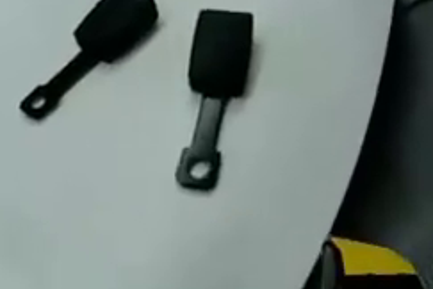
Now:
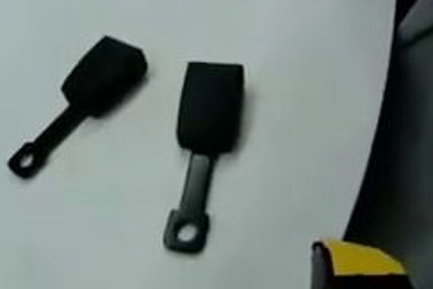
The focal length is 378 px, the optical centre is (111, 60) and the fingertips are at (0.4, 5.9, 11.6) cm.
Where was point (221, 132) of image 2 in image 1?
[231, 76]
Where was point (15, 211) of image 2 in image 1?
[25, 153]
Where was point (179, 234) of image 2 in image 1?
[191, 171]
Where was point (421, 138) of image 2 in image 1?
[419, 105]
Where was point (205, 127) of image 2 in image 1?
[216, 70]
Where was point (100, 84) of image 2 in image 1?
[113, 31]
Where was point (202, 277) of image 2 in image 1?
[213, 216]
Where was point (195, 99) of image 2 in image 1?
[206, 43]
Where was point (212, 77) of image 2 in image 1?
[224, 24]
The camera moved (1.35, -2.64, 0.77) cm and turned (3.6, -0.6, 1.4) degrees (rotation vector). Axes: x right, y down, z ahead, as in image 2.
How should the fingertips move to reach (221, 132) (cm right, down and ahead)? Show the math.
Match in image 1: (231, 76)
Lens distortion: too large to triangulate
Depth ~ 26.9 cm
Right of the camera ~ 8.1 cm
Down from the camera ~ 5.4 cm
From the fingertips = (right, down, depth) - fingertips = (8.1, 5.4, 26.9) - (0.4, 5.9, 11.6) = (7.7, -0.5, 15.3) cm
If I closed now, would that point be between the fingertips? no
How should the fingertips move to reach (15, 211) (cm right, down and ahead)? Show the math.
Match in image 1: (25, 153)
Lens distortion: too large to triangulate
Depth ~ 28.5 cm
Right of the camera ~ -7.9 cm
Down from the camera ~ 12.3 cm
From the fingertips = (right, down, depth) - fingertips = (-7.9, 12.3, 28.5) - (0.4, 5.9, 11.6) = (-8.3, 6.4, 16.9) cm
If I closed now, would that point be between the fingertips? no
